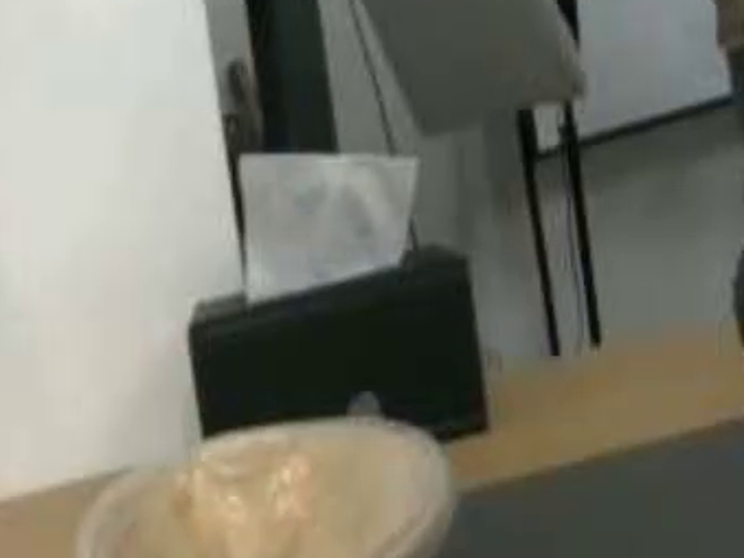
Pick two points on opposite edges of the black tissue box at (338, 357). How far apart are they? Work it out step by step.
True size: about 19.2 cm
Opposite edges: (196, 378), (476, 337)
Size in the image = sqrt((476 - 196)^2 + (378 - 337)^2) = 283 px
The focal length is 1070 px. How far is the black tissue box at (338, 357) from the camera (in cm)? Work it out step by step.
Distance from the camera = focal length * true size / size in the image = 1070 * 19.2 / 283 = 72.6 cm
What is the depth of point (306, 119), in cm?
107.0
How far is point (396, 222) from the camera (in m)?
0.76
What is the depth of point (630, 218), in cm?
303.8
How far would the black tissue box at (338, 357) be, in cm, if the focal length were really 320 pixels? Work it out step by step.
Distance from the camera = focal length * true size / size in the image = 320 * 19.2 / 283 = 21.7 cm
